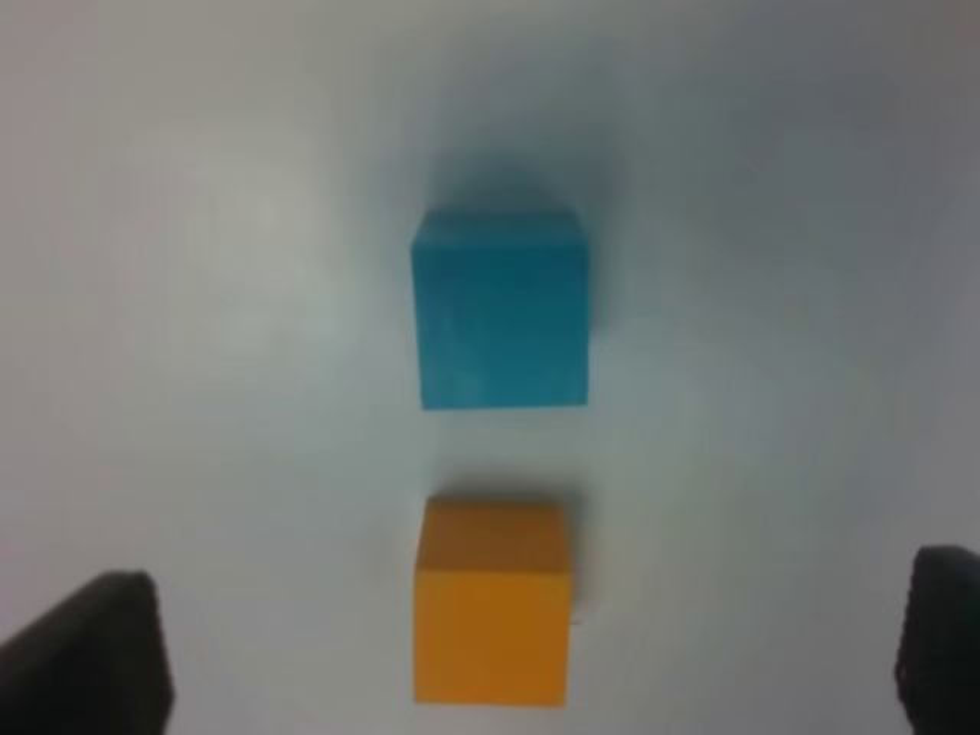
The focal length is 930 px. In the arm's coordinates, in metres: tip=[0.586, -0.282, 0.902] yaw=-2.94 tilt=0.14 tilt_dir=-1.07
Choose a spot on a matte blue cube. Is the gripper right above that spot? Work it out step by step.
Matte blue cube: pixel (501, 279)
Spot straight below the gripper: (507, 380)
Error right in the image: about -0.002 m
Error up in the image: about 0.025 m
Image right, in the arm's axes = (cos(yaw), sin(yaw)) = (cos(-2.94), sin(-2.94)) = (-0.980, -0.200)
Image up, in the arm's axes = (-sin(yaw), cos(yaw)) = (0.200, -0.980)
Move = error right * image right + error up * image up = -0.002 * (-0.980, -0.200) + 0.025 * (0.200, -0.980) = (0.007, -0.024) m
Target = tip + move = (0.586, -0.282) + (0.007, -0.024) = (0.593, -0.306) m
Length of the move = sqrt(0.007^2 + (-0.024)^2) = 0.025 m
Lined up (within 0.02 m)? 0.025 >= 0.02, so no
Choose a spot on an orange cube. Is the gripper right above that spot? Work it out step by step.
Orange cube: pixel (495, 565)
Spot straight below the gripper: (507, 380)
Error right in the image: about -0.002 m
Error up in the image: about -0.051 m
Image right, in the arm's axes = (cos(yaw), sin(yaw)) = (cos(-2.94), sin(-2.94)) = (-0.980, -0.200)
Image up, in the arm's axes = (-sin(yaw), cos(yaw)) = (0.200, -0.980)
Move = error right * image right + error up * image up = -0.002 * (-0.980, -0.200) + (-0.051) * (0.200, -0.980) = (-0.008, 0.050) m
Target = tip + move = (0.586, -0.282) + (-0.008, 0.050) = (0.578, -0.232) m
Length of the move = sqrt((-0.008)^2 + 0.050^2) = 0.051 m
Lined up (within 0.02 m)? 0.051 >= 0.02, so no
